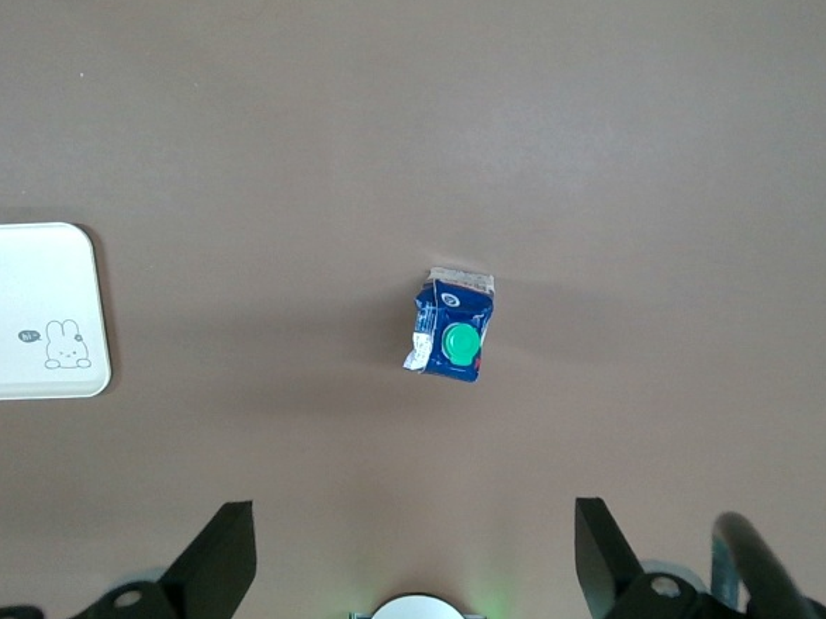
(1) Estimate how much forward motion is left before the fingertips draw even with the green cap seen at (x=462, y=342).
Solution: about 294 mm
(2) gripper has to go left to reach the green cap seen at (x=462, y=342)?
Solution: no
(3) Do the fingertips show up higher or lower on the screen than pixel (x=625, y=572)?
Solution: higher
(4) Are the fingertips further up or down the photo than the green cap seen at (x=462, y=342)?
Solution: down
